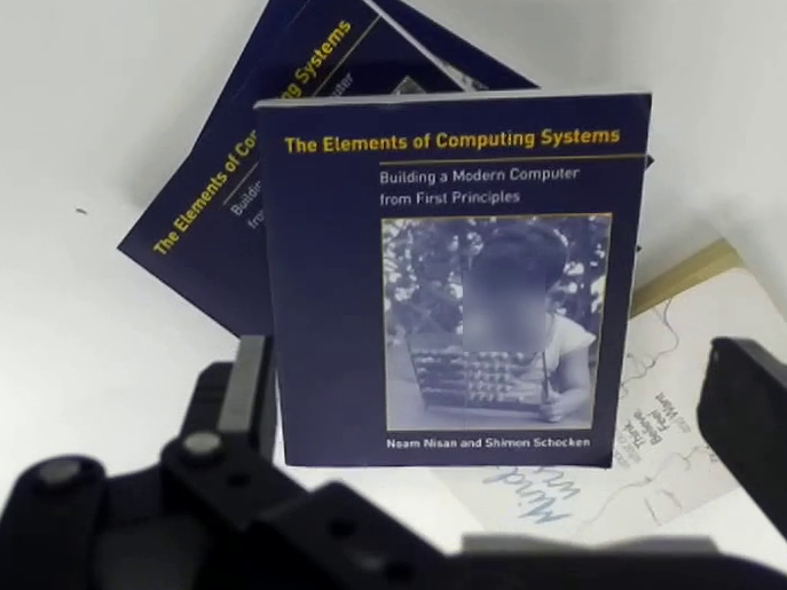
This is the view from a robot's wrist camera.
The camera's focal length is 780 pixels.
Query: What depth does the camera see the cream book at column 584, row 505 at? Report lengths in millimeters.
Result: 530 millimeters
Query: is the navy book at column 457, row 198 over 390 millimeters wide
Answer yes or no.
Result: no
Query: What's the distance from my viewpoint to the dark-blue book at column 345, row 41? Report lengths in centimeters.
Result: 40.8 centimeters
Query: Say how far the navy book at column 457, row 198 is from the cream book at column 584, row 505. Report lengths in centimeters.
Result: 25.1 centimeters
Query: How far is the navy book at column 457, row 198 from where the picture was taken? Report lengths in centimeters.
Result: 41.7 centimeters
